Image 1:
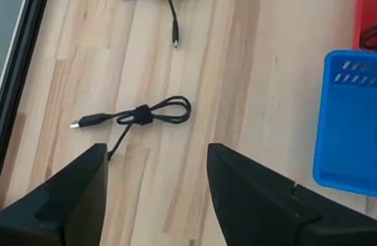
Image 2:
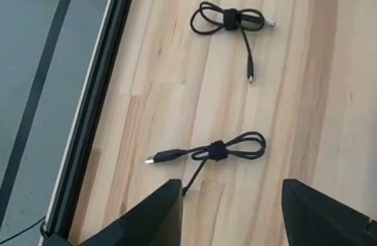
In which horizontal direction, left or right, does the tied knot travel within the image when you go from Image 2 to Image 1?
Left
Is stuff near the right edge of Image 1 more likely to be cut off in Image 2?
Yes
